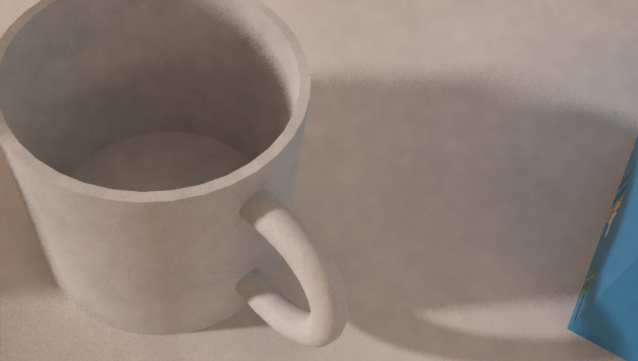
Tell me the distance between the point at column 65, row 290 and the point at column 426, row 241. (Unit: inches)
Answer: 5.0
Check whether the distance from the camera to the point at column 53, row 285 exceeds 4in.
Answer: yes
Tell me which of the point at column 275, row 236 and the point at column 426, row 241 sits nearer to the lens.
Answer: point at column 275, row 236
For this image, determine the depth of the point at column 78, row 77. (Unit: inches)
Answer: 8.9
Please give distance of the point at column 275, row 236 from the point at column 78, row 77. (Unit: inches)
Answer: 3.8
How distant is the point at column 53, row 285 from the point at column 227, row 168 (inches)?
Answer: 2.9
